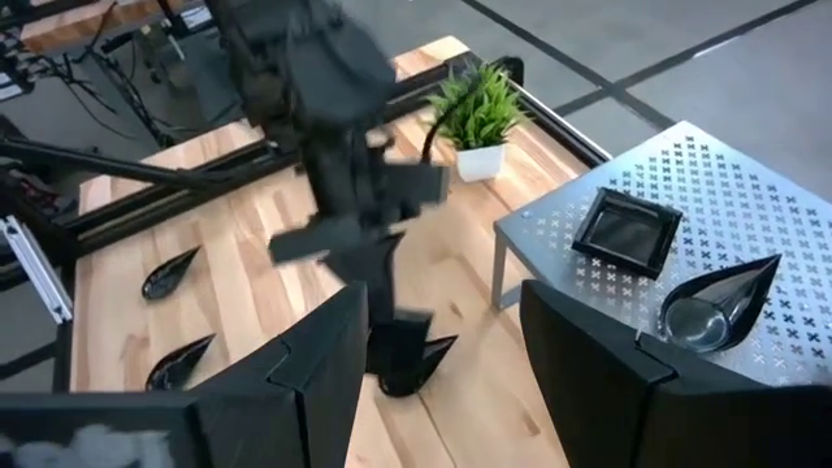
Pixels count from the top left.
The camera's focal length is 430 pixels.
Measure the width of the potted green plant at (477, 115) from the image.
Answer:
Roughly 9.7 cm
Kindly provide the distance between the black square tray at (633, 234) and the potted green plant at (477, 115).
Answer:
Roughly 25.4 cm
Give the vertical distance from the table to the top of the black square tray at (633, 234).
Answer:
Roughly 17.9 cm
